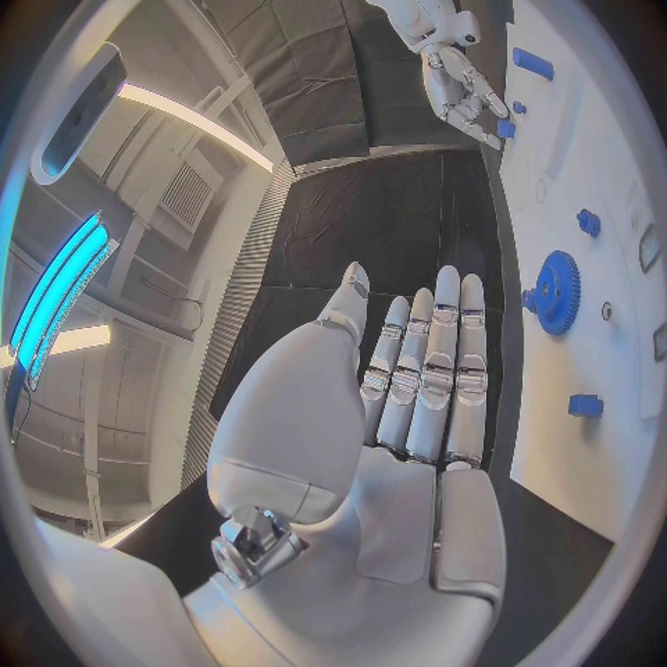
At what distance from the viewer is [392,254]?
78.5cm

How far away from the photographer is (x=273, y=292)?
1066 mm

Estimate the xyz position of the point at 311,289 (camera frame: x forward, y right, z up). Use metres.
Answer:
(0.942, -0.126, 0.189)

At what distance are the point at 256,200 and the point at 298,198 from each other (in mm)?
635

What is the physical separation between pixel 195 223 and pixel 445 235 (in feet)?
7.09

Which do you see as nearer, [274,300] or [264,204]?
[274,300]

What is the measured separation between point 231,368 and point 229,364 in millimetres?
31

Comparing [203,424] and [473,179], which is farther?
[203,424]

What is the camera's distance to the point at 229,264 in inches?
55.10

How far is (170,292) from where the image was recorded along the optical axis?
1.50 m

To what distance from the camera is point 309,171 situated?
122.9 cm

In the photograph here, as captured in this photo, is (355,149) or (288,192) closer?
(355,149)

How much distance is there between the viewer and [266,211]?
138.5cm

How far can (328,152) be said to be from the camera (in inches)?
42.22

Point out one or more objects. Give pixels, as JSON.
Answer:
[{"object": "blue gear", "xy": [556, 292]}, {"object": "small blue peg", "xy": [505, 128]}]

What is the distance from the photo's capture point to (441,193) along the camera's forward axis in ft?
2.44

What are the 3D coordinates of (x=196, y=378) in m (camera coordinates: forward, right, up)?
(1.234, -1.108, -0.271)

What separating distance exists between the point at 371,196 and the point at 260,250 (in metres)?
0.83
